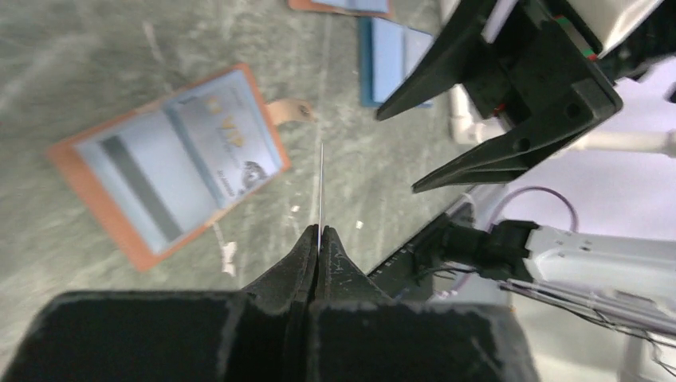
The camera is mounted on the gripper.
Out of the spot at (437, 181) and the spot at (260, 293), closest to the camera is the spot at (260, 293).
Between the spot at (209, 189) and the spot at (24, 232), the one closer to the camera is the spot at (24, 232).
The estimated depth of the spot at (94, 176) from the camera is 22.4 cm.
